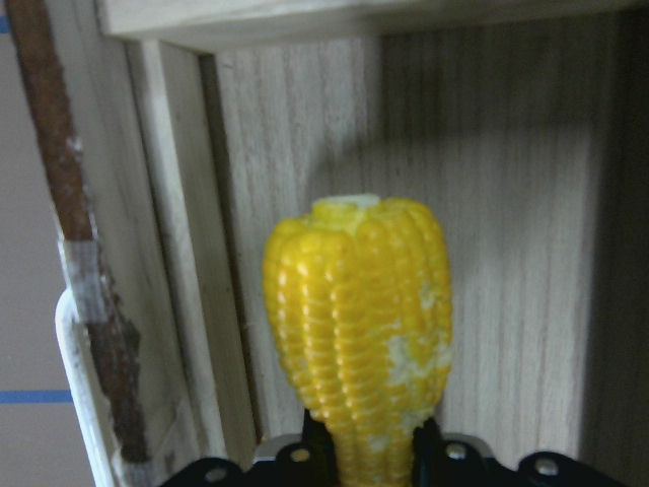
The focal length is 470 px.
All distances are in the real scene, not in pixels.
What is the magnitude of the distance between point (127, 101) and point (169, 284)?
59 millimetres

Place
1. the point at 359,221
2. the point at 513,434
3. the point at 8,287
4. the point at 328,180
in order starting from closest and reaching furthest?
the point at 359,221, the point at 328,180, the point at 513,434, the point at 8,287

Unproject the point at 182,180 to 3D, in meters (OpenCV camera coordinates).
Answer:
(-0.046, -0.021, 0.149)

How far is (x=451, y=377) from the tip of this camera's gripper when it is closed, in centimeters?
4.9

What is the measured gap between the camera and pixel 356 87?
0.162 metres

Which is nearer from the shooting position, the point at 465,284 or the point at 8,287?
the point at 465,284

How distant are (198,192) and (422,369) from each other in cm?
9.3

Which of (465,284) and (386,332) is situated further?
(465,284)

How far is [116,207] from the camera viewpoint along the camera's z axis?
13.2cm

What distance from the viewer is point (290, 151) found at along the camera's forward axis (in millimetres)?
169

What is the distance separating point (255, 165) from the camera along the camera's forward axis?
0.562ft

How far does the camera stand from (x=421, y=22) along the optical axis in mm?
144

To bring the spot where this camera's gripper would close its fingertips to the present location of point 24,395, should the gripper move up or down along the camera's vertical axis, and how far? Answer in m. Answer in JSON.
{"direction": "down", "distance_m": 0.039}

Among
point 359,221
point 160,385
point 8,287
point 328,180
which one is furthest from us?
point 8,287

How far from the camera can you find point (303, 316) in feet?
0.367

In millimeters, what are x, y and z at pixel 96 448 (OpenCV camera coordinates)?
(-71, 63, 144)

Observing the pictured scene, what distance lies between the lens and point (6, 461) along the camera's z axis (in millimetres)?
311

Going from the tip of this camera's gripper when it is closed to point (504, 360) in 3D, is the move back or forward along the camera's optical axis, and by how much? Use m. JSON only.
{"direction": "forward", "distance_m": 0.028}

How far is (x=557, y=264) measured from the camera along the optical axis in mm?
177

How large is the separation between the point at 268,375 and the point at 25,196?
18.6cm

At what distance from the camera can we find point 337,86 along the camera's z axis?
162 mm

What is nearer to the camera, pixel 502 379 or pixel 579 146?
pixel 579 146

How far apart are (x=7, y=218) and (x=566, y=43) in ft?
0.967

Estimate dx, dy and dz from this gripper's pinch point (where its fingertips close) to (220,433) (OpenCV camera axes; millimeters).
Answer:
(-51, 11, 11)

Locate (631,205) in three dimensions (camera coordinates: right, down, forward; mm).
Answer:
(109, -14, 168)

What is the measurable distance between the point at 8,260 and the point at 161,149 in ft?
0.642

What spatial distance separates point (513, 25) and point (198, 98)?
108 mm
